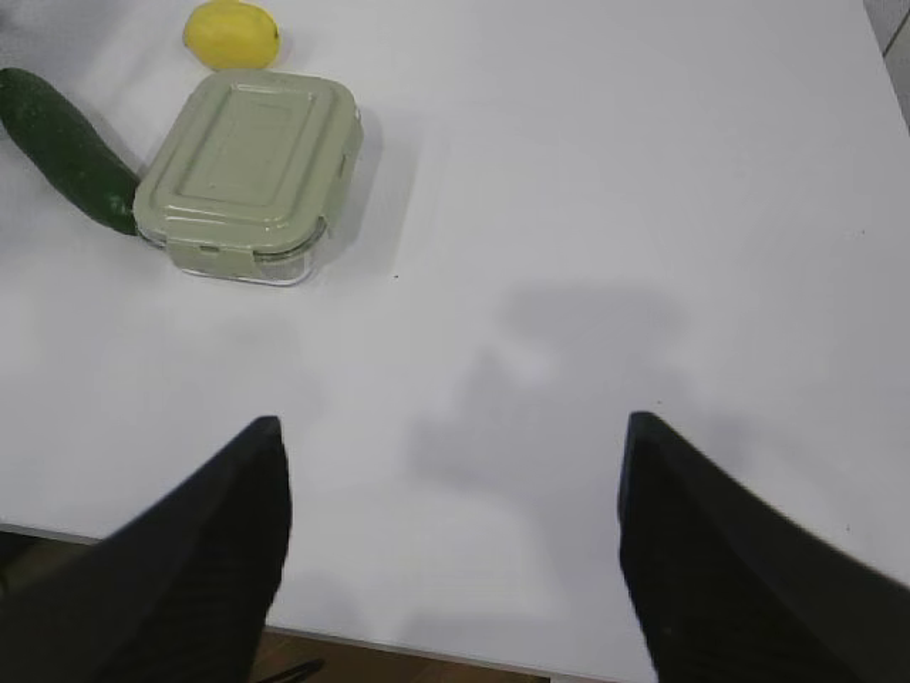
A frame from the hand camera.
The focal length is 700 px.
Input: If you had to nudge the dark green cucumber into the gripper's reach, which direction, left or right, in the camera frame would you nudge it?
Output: right
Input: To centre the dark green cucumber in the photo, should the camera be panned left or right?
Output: left
